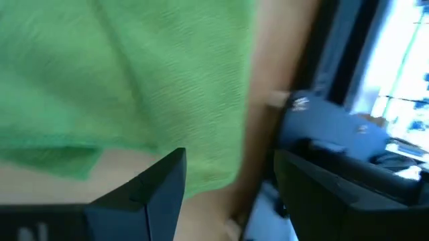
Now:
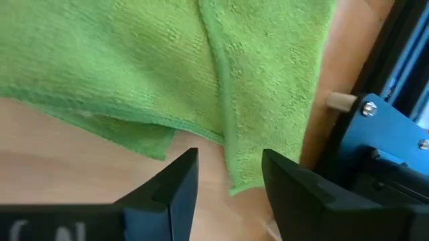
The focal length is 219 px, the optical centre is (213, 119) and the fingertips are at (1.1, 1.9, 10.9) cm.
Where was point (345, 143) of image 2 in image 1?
[284, 138]
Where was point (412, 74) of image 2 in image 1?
[340, 66]
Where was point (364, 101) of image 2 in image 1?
[296, 97]
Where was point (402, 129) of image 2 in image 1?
[337, 118]
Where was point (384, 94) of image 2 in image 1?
[314, 88]
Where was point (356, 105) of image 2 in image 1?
[289, 102]
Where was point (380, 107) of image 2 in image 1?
[312, 101]
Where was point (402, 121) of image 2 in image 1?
[335, 111]
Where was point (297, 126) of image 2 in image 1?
[231, 129]
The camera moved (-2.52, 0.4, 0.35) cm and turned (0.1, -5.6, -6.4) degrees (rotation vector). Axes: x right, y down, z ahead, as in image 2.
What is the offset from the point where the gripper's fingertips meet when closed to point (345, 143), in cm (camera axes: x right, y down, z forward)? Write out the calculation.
Same point in image 1: (284, 138)
Lens distortion: small
Corrected for the turn = (284, 138) rotated by (-0.1, 5.6, 6.4) degrees = (306, 148)
Parallax in x = 306 − 345 = -39 px
Pixels from centre = 306 − 213 = 93 px
Depth = (focal length × move right − pixels from centre × move ahead) / parallax = (219 × (-2.52) − 93 × 0.35) / (-39) = (-551.88 − 32.55) / (-39) = -584.43 / (-39) = 15.0 cm
Right of the camera ≈ 9.2 cm
Down from the camera ≈ 1.7 cm
Offset = (right, down, depth) − fingertips = (9.2, 1.7, 15.0) − (1.1, 1.9, 10.9) = (8.1, -0.2, 4.1) cm
Between the fingers? no
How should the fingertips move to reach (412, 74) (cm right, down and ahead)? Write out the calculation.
Same point in image 1: (340, 66)
Lens distortion: small
Corrected for the turn = (340, 66) rotated by (-0.1, 5.6, 6.4) degrees = (376, 80)
Parallax in x = 376 − 412 = -36 px
Pixels from centre = 376 − 213 = 163 px
Depth = (focal length × move right − pixels from centre × move ahead) / parallax = (219 × (-2.52) − 163 × 0.35) / (-36) = (-551.88 − 57.05) / (-36) = -608.93 / (-36) = 16.9 cm
Right of the camera ≈ 15.6 cm
Down from the camera ≈ -3.5 cm
Offset = (right, down, depth) − fingertips = (15.6, -3.5, 16.9) − (1.1, 1.9, 10.9) = (14.5, -5.4, 6.0) cm
Between the fingers? no
